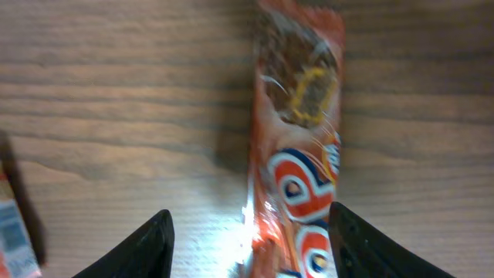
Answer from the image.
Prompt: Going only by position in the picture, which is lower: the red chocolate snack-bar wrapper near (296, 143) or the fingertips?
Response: The fingertips.

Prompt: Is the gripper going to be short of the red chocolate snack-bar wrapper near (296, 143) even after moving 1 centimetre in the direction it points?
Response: Yep.

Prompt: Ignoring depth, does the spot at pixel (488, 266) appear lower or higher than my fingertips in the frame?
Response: Lower.

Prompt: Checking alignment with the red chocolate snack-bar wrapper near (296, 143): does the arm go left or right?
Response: Right!

